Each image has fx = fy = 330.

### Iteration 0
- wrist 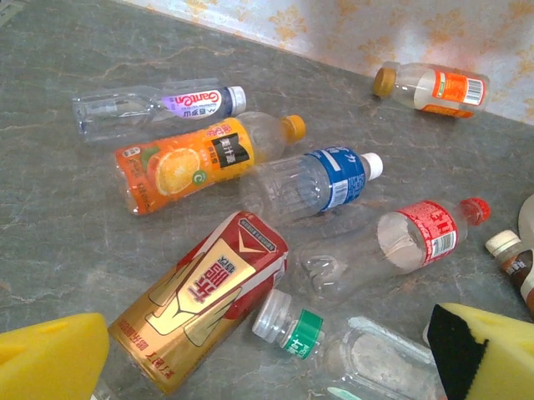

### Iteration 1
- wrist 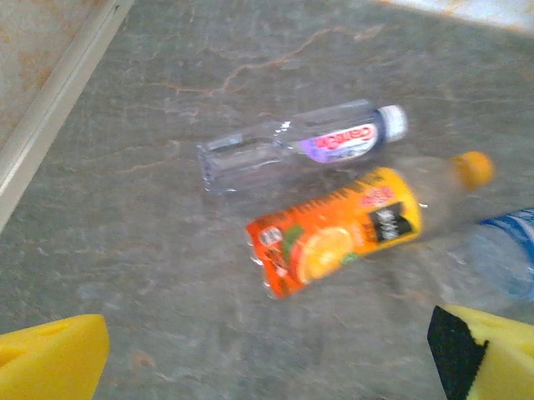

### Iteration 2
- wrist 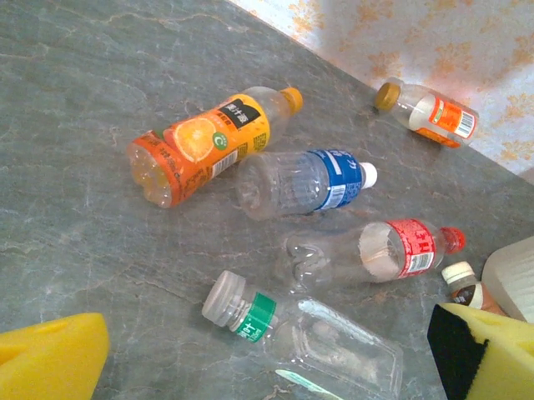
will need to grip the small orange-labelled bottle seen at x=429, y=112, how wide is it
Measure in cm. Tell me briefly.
6.8 centimeters wide.
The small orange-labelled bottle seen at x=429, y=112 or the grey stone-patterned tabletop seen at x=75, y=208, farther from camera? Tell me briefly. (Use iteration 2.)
It would be the small orange-labelled bottle.
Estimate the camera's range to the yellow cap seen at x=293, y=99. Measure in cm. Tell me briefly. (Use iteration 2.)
I'd estimate 36.9 centimeters.
